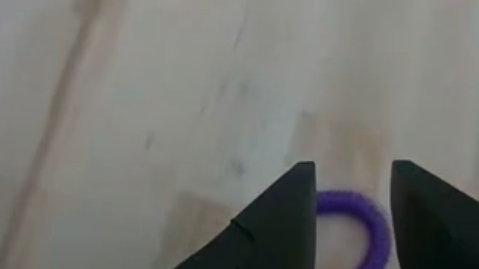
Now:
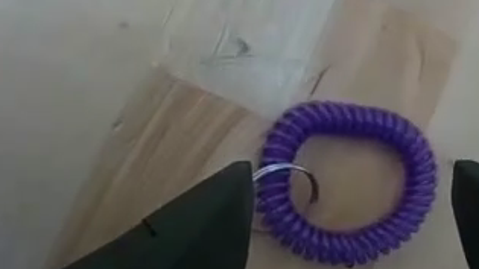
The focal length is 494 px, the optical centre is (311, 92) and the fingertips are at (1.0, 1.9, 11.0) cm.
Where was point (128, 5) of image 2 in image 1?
[157, 155]
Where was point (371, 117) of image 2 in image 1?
[337, 197]
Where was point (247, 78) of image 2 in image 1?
[245, 188]
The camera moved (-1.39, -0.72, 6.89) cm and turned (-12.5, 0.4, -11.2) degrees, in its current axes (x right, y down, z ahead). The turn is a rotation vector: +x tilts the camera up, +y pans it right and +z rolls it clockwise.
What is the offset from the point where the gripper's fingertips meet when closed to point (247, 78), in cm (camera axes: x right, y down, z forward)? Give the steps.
Match in image 1: (245, 188)
Lens distortion: small, but the point shifts too little to triangulate reliably
Depth ≈ 14.4 cm
Right of the camera = (x - centre x) · depth / focal length = (247 - 311) · 14.4 / 494 = -1.9 cm
Down from the camera = (y - centre y) · depth / focal length = (78 - 92) · 14.4 / 494 = -0.4 cm
From the fingertips = (right, down, depth) - fingertips = (-1.9, -0.4, 14.4) - (1.0, 1.9, 11.0) = (-2.9, -2.3, 3.4) cm
Between the fingers? no
